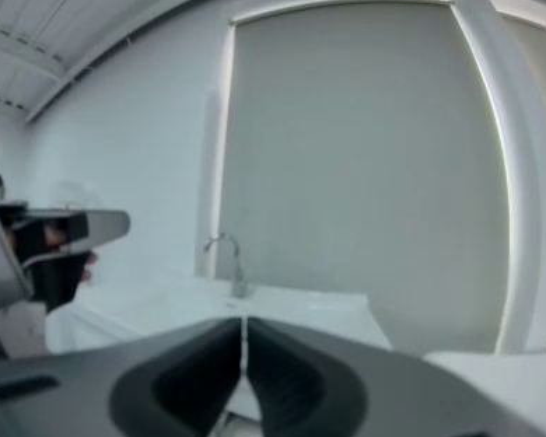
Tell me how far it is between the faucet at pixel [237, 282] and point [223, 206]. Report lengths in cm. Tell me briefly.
That's roughly 45.8 cm.
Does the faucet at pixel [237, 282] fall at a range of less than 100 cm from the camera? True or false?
True
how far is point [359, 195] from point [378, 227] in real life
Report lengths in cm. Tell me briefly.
roughly 16.8 cm
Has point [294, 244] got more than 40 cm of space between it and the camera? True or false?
True
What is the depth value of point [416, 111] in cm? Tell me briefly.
88.6 cm, roughly.
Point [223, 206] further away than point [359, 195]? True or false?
True
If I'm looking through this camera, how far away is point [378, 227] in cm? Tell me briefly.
I'd say 91.5 cm.
